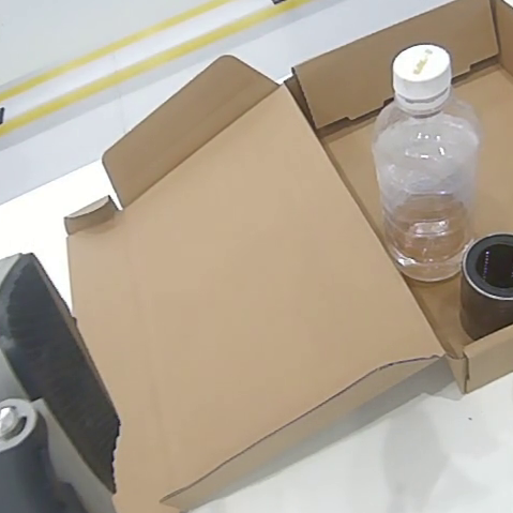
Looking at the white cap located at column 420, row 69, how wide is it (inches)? 1.2 in.
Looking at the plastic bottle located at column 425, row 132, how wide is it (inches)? 2.4 in.
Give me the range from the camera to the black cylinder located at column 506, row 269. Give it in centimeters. 33.8 cm.
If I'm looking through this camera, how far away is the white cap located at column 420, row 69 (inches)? 10.4 in.
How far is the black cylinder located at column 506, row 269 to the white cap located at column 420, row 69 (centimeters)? 14.7 cm.
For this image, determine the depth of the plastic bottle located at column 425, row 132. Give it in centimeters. 29.2 cm.
